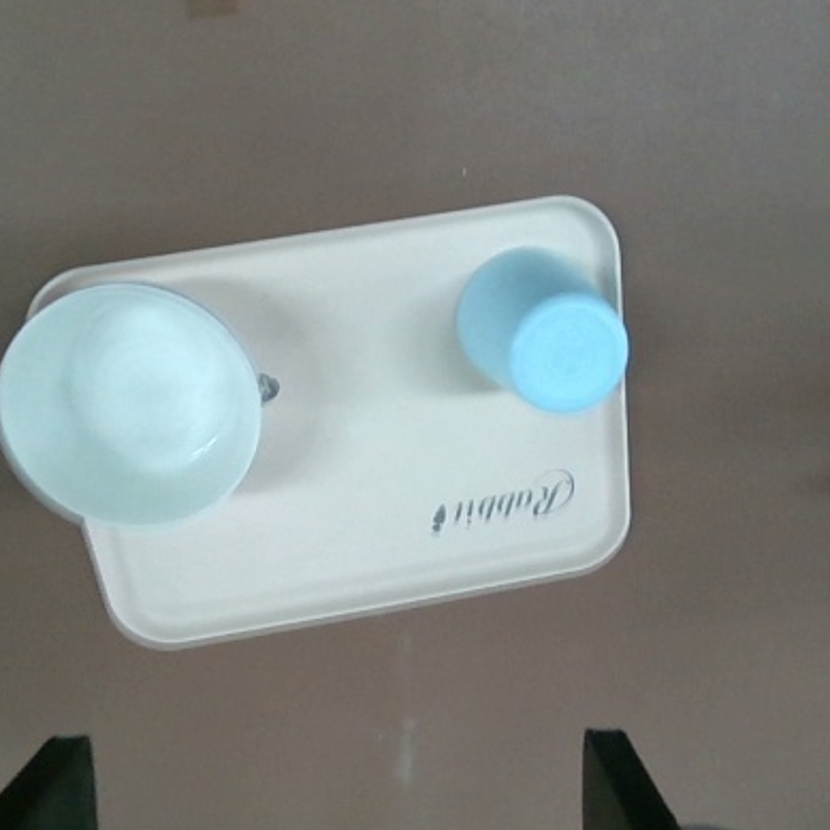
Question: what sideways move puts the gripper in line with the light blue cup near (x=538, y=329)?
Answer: 7.2 centimeters to the right

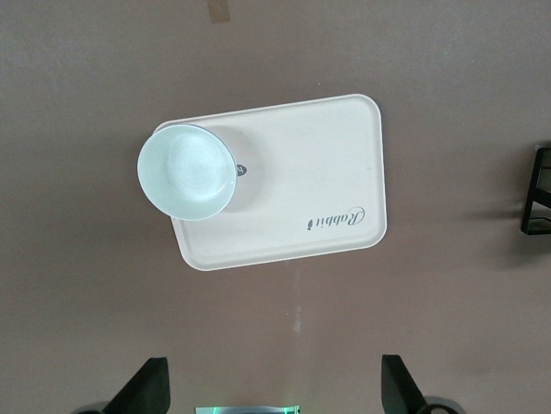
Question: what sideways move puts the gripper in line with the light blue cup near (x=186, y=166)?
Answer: 14.0 centimeters to the left

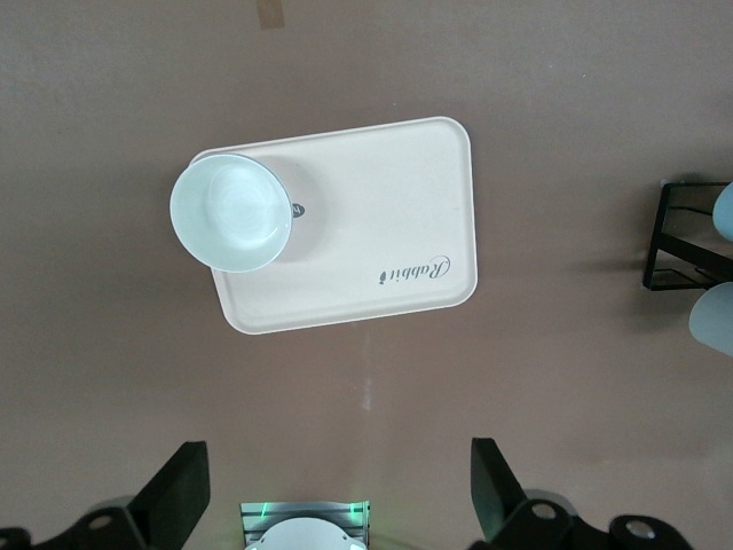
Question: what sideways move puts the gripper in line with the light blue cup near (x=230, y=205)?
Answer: 14.0 centimeters to the left

